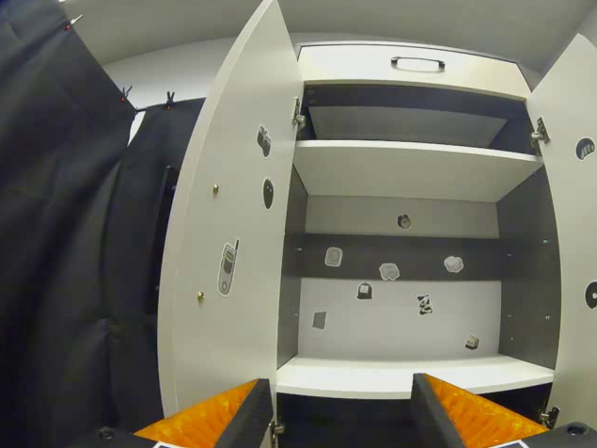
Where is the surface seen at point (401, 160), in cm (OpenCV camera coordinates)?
(18.5, -13.4, 51.5)

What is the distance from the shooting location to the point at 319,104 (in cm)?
59.5

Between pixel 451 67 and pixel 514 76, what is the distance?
15.3cm

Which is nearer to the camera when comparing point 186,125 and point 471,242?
point 471,242

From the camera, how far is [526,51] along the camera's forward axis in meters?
1.297

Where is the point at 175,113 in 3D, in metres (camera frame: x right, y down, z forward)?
(-0.525, -0.523, 1.108)

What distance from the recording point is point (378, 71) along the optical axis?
0.511 metres

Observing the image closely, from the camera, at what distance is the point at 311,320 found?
26.44 inches

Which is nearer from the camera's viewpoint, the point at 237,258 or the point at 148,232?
the point at 237,258

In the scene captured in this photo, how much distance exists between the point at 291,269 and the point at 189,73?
4.735 ft

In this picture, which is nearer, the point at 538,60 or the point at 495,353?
the point at 495,353

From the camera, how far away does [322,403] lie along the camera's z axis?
0.568 metres

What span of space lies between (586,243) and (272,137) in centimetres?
48.6

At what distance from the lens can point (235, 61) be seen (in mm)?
259

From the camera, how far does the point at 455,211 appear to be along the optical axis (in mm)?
678

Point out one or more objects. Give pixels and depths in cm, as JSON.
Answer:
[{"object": "white shoe cabinet", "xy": [413, 173], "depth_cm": 56.4}]

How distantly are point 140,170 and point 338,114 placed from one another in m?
0.743

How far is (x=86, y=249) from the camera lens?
75.7 centimetres
